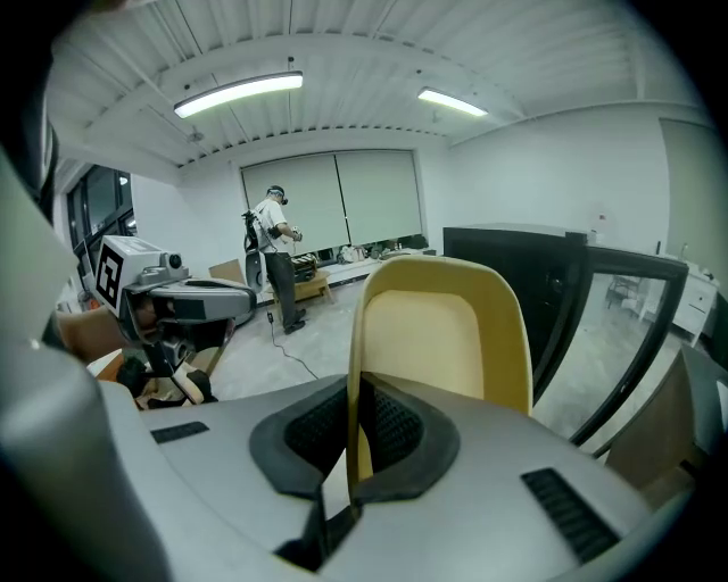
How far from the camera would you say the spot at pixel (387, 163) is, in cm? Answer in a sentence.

The depth of the spot at pixel (387, 163) is 321.4 cm.

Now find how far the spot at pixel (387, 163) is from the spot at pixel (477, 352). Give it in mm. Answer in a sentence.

From the spot at pixel (477, 352) to the spot at pixel (387, 163) it is 4169 mm.

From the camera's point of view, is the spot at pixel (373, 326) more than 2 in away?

yes

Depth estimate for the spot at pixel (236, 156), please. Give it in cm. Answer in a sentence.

Relative to the camera, the spot at pixel (236, 156) sits at a depth of 214.5 cm.

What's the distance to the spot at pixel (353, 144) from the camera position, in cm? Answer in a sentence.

Seen from the camera, the spot at pixel (353, 144) lies at a depth of 278.5 cm.

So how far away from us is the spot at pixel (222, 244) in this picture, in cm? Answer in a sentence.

In camera coordinates, the spot at pixel (222, 244) has a depth of 254.3 cm.

